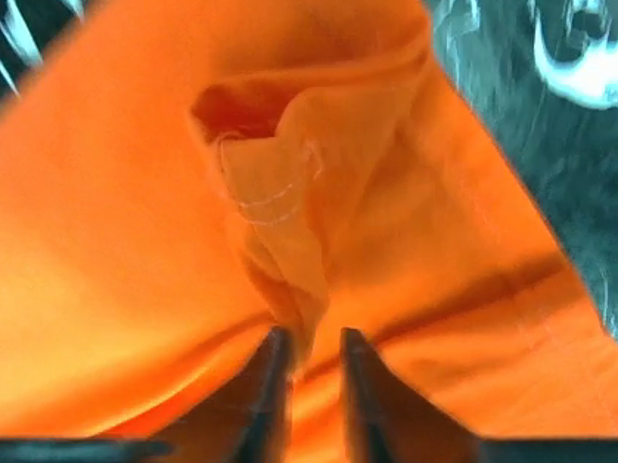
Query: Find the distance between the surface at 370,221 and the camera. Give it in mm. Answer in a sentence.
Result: The surface at 370,221 lies at roughly 146 millimeters from the camera.
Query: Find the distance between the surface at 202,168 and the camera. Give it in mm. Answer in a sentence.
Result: The surface at 202,168 lies at roughly 140 millimeters from the camera.
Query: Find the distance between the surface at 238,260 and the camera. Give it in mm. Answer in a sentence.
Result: The surface at 238,260 lies at roughly 150 millimeters from the camera.
